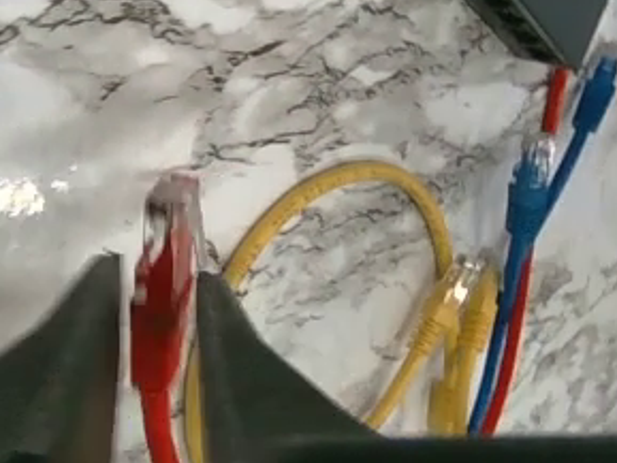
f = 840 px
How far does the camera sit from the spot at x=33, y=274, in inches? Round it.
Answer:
around 8 inches
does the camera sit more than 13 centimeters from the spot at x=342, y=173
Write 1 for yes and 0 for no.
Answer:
1
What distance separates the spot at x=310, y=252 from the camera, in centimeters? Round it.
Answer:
around 28 centimeters
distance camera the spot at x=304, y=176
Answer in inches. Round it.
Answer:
around 10 inches
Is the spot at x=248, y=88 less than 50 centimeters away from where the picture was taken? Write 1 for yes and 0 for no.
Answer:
1
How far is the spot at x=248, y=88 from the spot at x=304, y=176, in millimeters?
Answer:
around 41 millimeters
